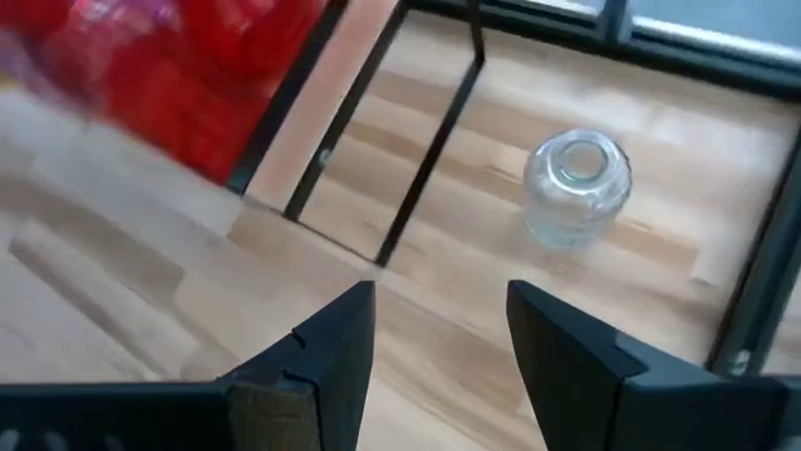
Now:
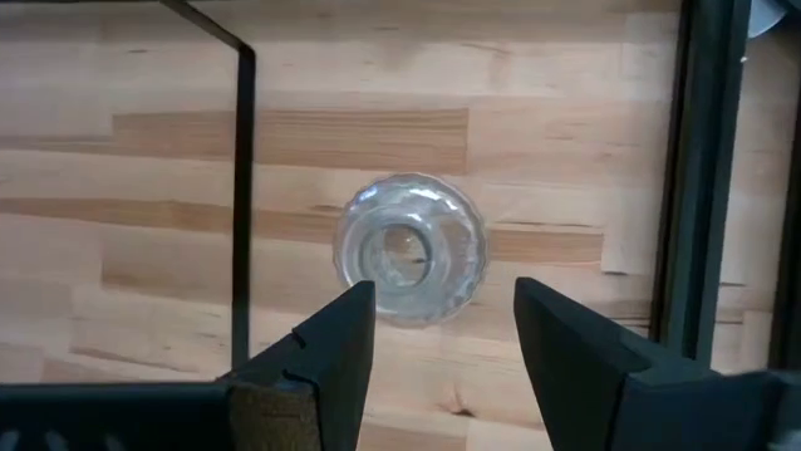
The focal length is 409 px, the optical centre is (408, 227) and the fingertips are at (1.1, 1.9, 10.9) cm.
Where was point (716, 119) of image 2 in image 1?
out of view
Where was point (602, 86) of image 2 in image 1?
[727, 151]
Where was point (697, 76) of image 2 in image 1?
out of view
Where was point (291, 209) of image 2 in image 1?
[470, 162]
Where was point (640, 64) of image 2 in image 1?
[760, 147]
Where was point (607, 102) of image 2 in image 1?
[728, 163]
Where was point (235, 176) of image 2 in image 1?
[439, 129]
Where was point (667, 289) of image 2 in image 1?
[741, 302]
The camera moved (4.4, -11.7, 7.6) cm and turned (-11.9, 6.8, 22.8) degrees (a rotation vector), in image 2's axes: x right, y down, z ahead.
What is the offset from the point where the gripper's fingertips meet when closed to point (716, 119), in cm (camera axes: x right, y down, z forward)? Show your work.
In image 1: out of view, so can't triangulate
Depth by eye ≈ 19.0 cm
Right of the camera ≈ 14.5 cm
Down from the camera ≈ -5.0 cm
From the fingertips = (right, down, depth) - fingertips = (14.5, -5.0, 19.0) - (1.1, 1.9, 10.9) = (13.4, -6.9, 8.1) cm
Between the fingers? no
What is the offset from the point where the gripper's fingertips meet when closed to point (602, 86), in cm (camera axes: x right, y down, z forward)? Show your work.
In image 1: (727, 151)
Lens distortion: small
With the camera's turn undone = (727, 151) rotated by (11.9, -6.8, -22.8) degrees = (611, -43)
Disparity in y = -43 - 86 = -129 px
Pixels from centre = -43 - 227 = -270 px
Depth = (focal length × move down - pixels from centre × move ahead) / disparity = (409 × (-11.7) - (-270) × 7.6) / (-129) = (-4785.3 - (-2052)) / (-129) = -2733.3 / (-129) = 21.2 cm
Right of the camera = (x - centre x) × depth / focal length = (602 - 408) × 21.2 / 409 = 10.1 cm
Down from the camera = (y - centre y) × depth / focal length = (86 - 227) × 21.2 / 409 = -7.3 cm
From the fingertips = (right, down, depth) - fingertips = (10.1, -7.3, 21.2) - (1.1, 1.9, 10.9) = (9.0, -9.2, 10.3) cm
Between the fingers? no
